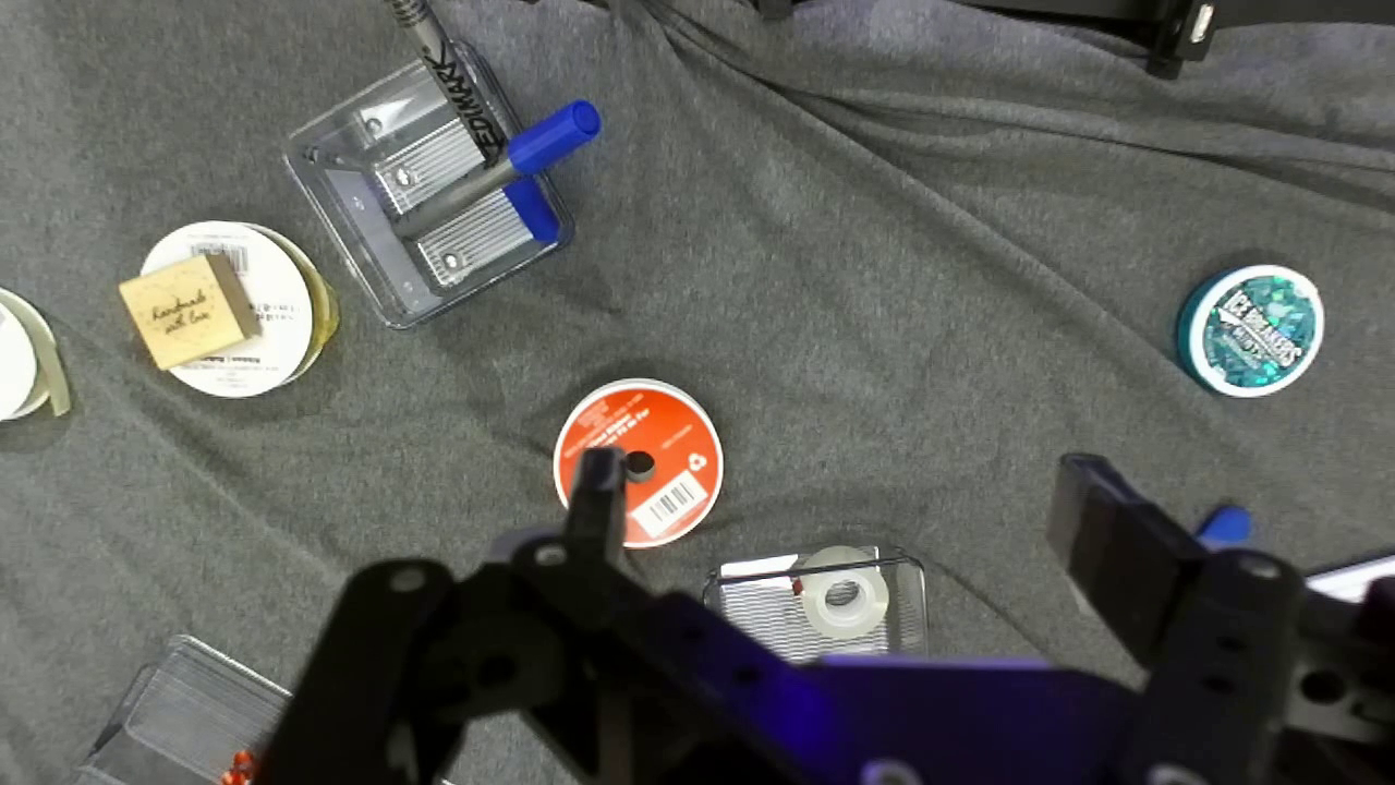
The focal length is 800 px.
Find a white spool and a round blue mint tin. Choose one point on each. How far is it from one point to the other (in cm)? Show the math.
White spool: pixel (850, 619), depth ≈ 50.9 cm
Round blue mint tin: pixel (1251, 314), depth ≈ 47.9 cm
Difference in the image plane ≈ 30.3 cm
Depth difference = 50.9 − 47.9 = 3.0 cm
Distance = √(difference in the image plane² + depth difference²) = √(30.3² + 3.0²) = 30.4 cm
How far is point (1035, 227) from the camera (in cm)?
48.4
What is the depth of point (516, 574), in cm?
11.4
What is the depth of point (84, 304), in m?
0.476
